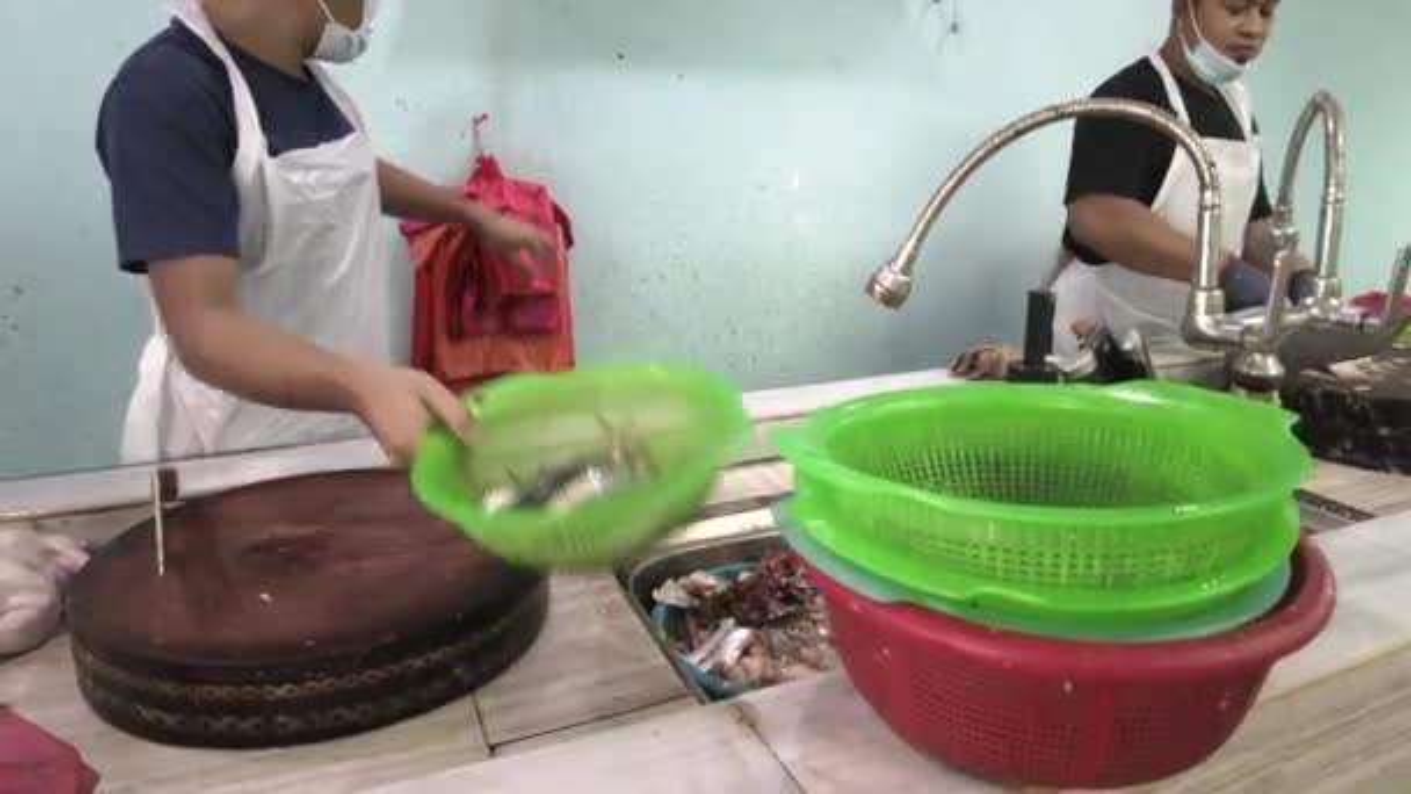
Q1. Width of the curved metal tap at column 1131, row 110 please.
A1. 0.32 m

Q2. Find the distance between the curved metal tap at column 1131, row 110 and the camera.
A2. 1.12 m

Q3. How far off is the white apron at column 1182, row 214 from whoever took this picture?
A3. 2.10 m

